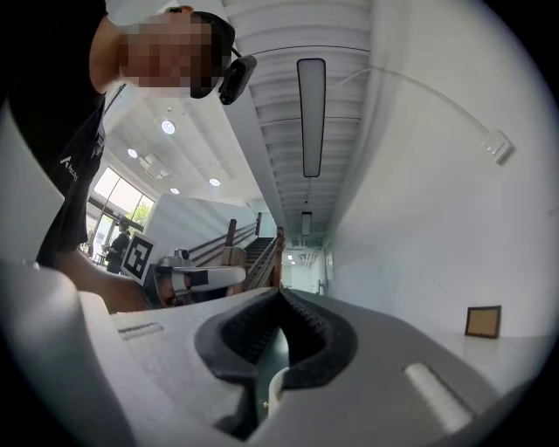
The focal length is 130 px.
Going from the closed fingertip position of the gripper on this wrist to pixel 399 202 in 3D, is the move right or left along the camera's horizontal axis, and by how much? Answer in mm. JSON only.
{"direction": "right", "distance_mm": 904}

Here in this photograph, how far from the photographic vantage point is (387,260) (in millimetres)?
927

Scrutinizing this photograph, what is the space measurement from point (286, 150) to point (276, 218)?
1804 mm

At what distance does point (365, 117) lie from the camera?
1054mm

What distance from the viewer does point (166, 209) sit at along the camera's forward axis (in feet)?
5.953

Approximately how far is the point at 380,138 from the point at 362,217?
35.86 inches

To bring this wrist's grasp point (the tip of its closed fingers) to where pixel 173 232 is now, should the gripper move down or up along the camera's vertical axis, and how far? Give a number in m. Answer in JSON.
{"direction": "down", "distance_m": 0.111}

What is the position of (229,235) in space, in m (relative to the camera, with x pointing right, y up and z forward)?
(-1.471, -0.354, 3.724)

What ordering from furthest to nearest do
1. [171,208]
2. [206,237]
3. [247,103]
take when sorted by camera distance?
1. [206,237]
2. [171,208]
3. [247,103]

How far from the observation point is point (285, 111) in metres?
1.247

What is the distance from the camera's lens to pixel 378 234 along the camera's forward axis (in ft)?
3.584

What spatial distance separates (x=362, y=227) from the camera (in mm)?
1496

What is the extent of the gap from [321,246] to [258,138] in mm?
4637

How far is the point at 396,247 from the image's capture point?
2.704 feet

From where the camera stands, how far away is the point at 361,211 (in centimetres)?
150.5

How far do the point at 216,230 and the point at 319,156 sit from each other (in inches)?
117.03

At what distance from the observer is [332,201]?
2.800 metres

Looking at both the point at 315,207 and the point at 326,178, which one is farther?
the point at 315,207

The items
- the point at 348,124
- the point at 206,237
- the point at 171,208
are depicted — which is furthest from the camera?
the point at 206,237

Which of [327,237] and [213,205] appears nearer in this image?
[213,205]

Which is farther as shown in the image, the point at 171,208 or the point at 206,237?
the point at 206,237

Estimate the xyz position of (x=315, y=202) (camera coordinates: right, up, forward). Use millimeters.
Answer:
(820, 459, 2915)

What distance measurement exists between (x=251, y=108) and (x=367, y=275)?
2.239m

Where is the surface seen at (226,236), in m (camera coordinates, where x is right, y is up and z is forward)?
(-1.544, -0.378, 3.702)

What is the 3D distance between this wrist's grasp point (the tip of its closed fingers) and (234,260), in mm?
1066

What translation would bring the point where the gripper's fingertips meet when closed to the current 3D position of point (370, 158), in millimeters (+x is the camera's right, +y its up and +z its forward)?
(961, 732, 1034)

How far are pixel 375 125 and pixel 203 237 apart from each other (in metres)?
3.411
